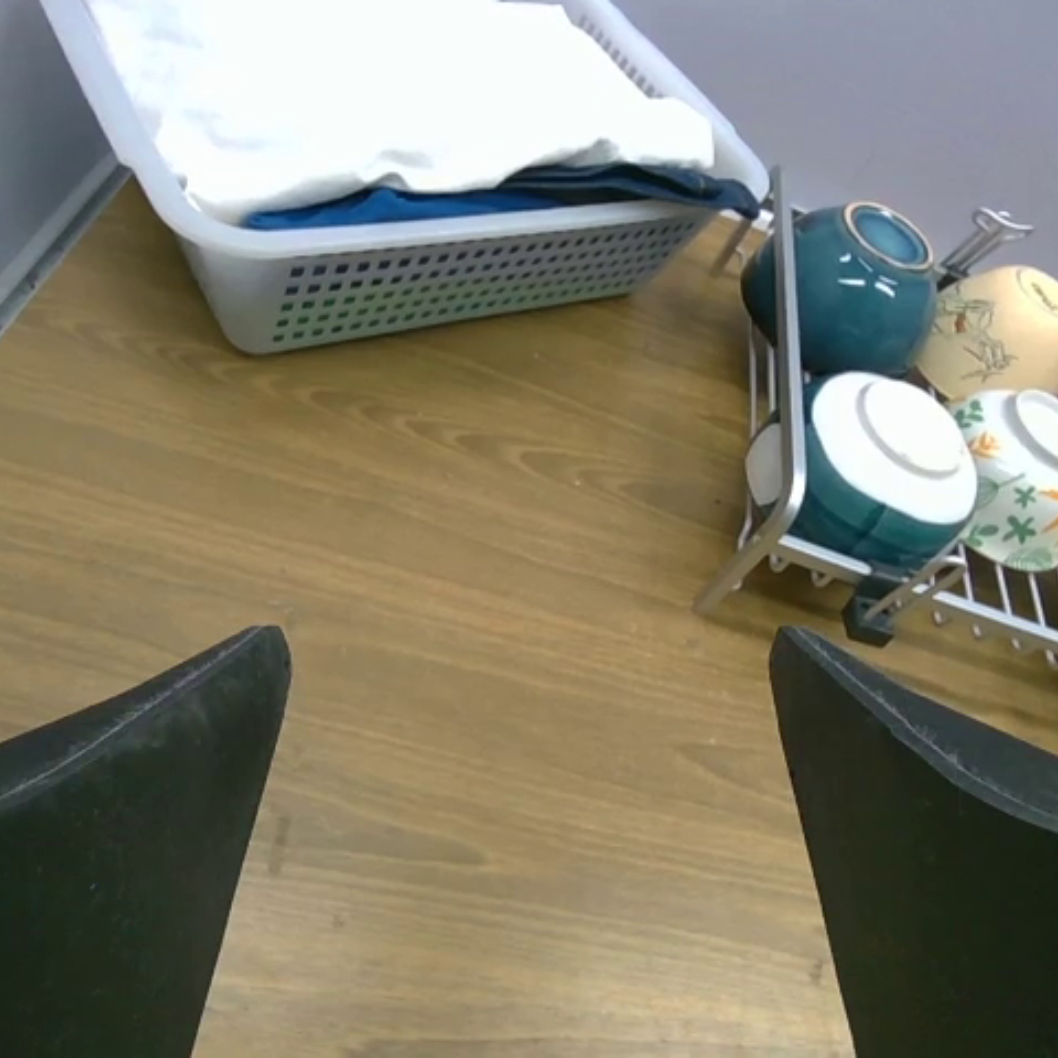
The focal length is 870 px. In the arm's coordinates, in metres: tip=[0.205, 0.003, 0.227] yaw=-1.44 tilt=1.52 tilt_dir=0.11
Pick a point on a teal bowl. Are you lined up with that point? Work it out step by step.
Teal bowl: pixel (862, 258)
Spot straight below the gripper: (360, 931)
Offset right in the picture ≈ 0.219 m
Offset up in the picture ≈ 0.342 m
Picture right, in the arm's axes = (cos(yaw), sin(yaw)) = (cos(-1.44), sin(-1.44)) = (0.130, -0.991)
Picture up, in the arm's axes = (-sin(yaw), cos(yaw)) = (0.991, 0.130)
Move = offset right × picture right + offset up × picture up = 0.219 × (0.130, -0.991) + 0.342 × (0.991, 0.130) = (0.367, -0.173) m
Target = tip + move = (0.205, 0.003) + (0.367, -0.173) = (0.572, -0.170) m
Length of the move = √(0.367² + (-0.173)²) = 0.406 m
Lined up (within 0.02 m)? 0.406 ≥ 0.02, so no
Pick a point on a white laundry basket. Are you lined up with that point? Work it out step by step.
White laundry basket: pixel (325, 285)
Spot straight below the gripper: (360, 931)
Offset right in the picture ≈ -0.062 m
Offset up in the picture ≈ 0.260 m
Picture right, in the arm's axes = (cos(yaw), sin(yaw)) = (cos(-1.44), sin(-1.44)) = (0.130, -0.991)
Picture up, in the arm's axes = (-sin(yaw), cos(yaw)) = (0.991, 0.130)
Move = offset right × picture right + offset up × picture up = -0.062 × (0.130, -0.991) + 0.260 × (0.991, 0.130) = (0.250, 0.095) m
Target = tip + move = (0.205, 0.003) + (0.250, 0.095) = (0.455, 0.098) m
Length of the move = √(0.250² + 0.095²) = 0.267 m
Lined up (within 0.02 m)? 0.267 ≥ 0.02, so no
